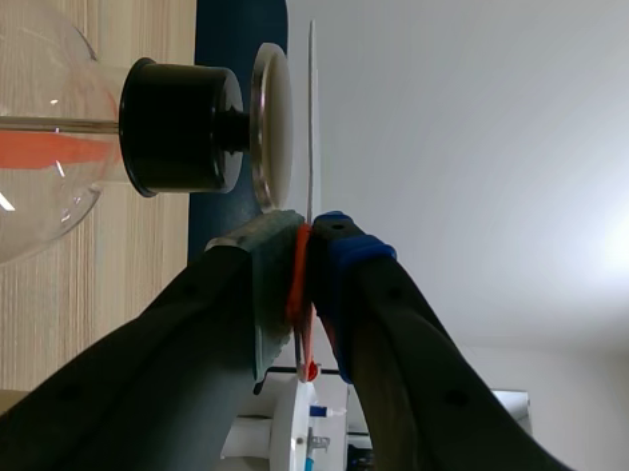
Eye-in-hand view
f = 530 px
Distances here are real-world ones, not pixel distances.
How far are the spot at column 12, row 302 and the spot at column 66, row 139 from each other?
0.6 ft
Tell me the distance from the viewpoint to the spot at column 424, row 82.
3.8 ft
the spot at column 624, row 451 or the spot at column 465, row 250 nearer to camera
the spot at column 465, row 250
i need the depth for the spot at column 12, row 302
1.0 ft
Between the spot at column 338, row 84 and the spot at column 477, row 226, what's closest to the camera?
the spot at column 338, row 84
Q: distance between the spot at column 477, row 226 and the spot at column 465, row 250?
0.5 ft
